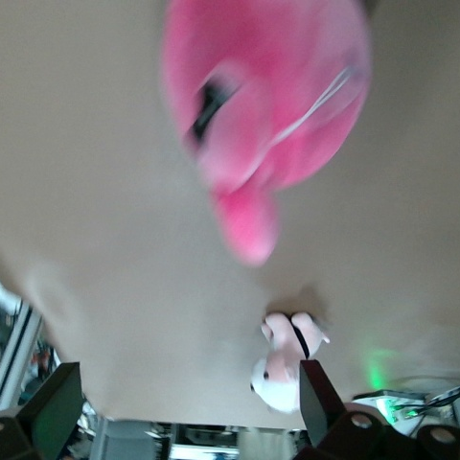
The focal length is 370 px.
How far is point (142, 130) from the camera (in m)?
0.41
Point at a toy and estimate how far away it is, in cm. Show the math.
Location: (294, 335)
Endpoints: (264, 401), (304, 312)
Span in the image = sqrt((304 - 264)^2 + (401 - 312)^2) = 98 px
Real span ≈ 18.6 cm
Distance = focal length * real span / span in the image = 370 * 18.6 / 98 = 70.2 cm
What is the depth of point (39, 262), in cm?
64.3
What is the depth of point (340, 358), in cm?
97.6
